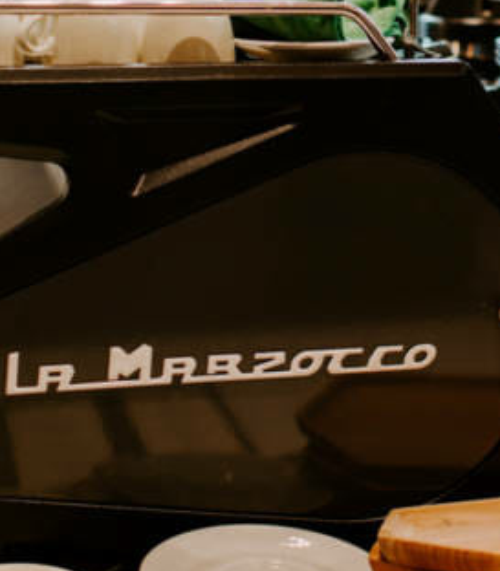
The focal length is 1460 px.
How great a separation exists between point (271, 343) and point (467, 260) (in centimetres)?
15

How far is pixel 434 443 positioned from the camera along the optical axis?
3.54ft

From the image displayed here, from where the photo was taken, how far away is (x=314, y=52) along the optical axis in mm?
1068

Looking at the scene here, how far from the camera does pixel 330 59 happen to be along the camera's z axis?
1.07 m

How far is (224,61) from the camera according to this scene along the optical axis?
112 cm

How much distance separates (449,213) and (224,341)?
182mm

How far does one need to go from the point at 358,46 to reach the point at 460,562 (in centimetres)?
38

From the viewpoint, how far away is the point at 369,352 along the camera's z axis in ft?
3.42

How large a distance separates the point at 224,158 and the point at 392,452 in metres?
0.26

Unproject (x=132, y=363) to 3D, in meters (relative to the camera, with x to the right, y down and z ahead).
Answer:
(-0.08, 0.05, 1.01)

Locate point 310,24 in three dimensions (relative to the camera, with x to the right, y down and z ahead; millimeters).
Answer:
(47, -203, 1127)

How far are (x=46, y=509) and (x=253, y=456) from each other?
147mm

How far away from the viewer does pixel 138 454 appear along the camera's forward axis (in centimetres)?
104

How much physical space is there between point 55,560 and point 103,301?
7.6 inches

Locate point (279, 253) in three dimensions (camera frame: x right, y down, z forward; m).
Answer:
(0.02, -0.02, 1.01)

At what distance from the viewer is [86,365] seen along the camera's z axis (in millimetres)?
1003

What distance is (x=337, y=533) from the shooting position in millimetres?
1093

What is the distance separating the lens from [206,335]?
1.01 meters
